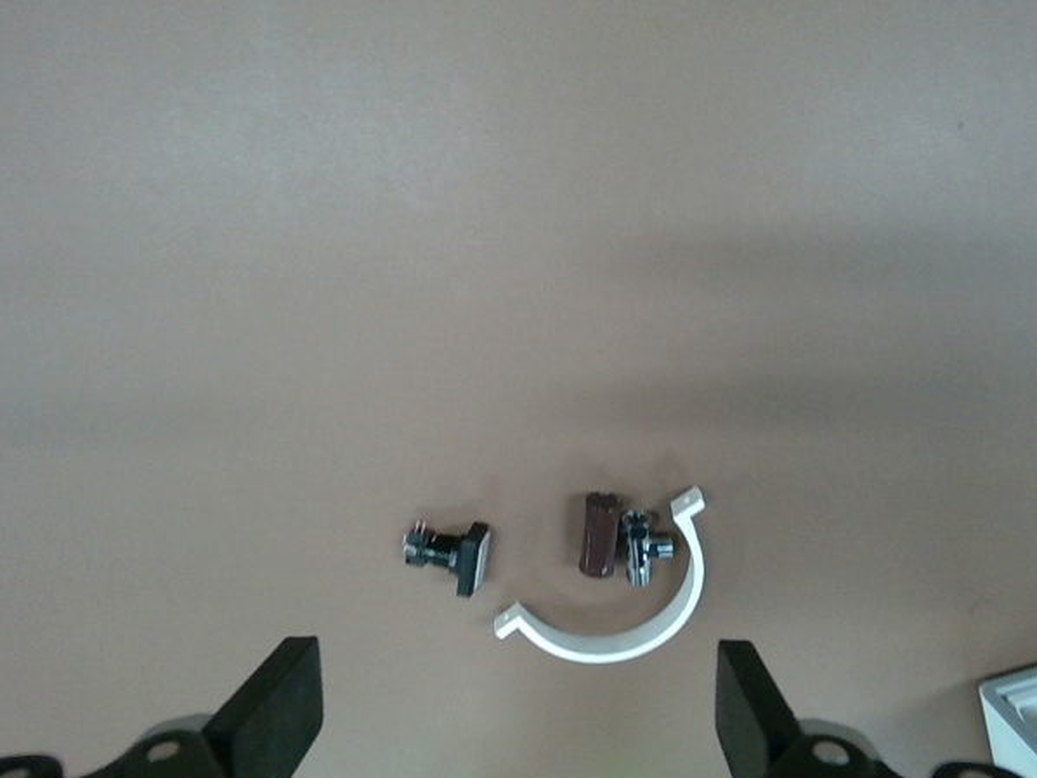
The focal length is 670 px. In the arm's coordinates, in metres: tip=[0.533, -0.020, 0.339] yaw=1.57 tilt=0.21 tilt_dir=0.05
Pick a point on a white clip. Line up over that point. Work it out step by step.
White clip: pixel (639, 643)
Where the gripper would land: (540, 372)
Gap right in the picture: about 0.076 m
Gap up in the picture: about -0.229 m
Picture right, in the arm's axes = (cos(yaw), sin(yaw)) = (cos(1.57), sin(1.57)) = (0.001, 1.000)
Picture up, in the arm's axes = (-sin(yaw), cos(yaw)) = (-1.000, 0.001)
Move = gap right * picture right + gap up * picture up = 0.076 * (0.001, 1.000) + (-0.229) * (-1.000, 0.001) = (0.229, 0.076) m
New position = tip + move = (0.533, -0.020) + (0.229, 0.076) = (0.762, 0.056) m
Length of the move = sqrt(0.229^2 + 0.076^2) = 0.241 m
Lined up already (within 0.02 m)? 0.241 >= 0.02, so no
